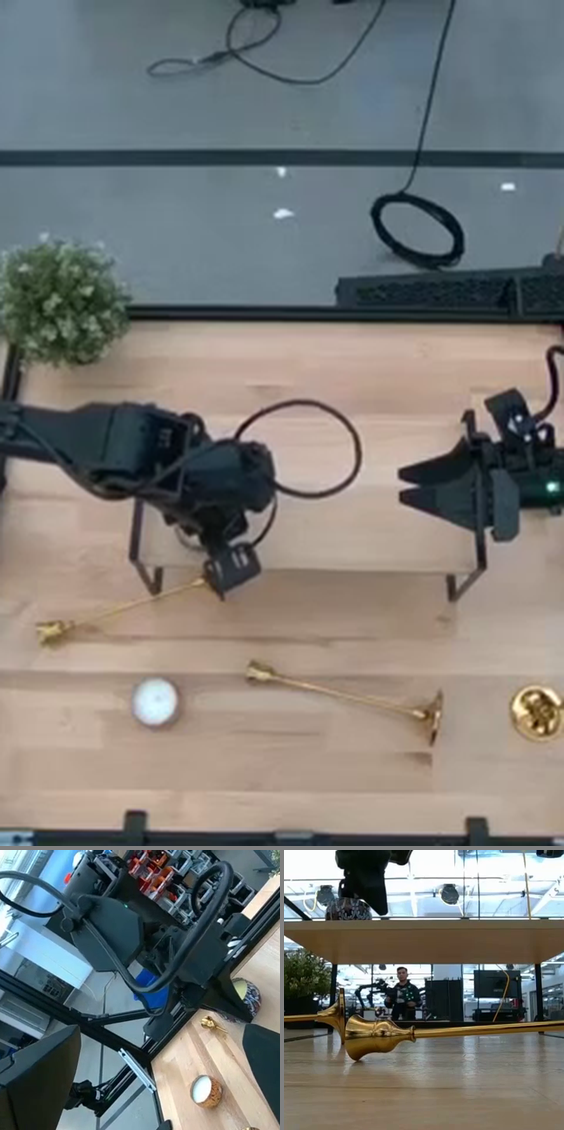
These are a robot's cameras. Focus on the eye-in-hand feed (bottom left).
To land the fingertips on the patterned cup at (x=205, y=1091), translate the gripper 0.122m right, 0.299m down and 0.295m forward.
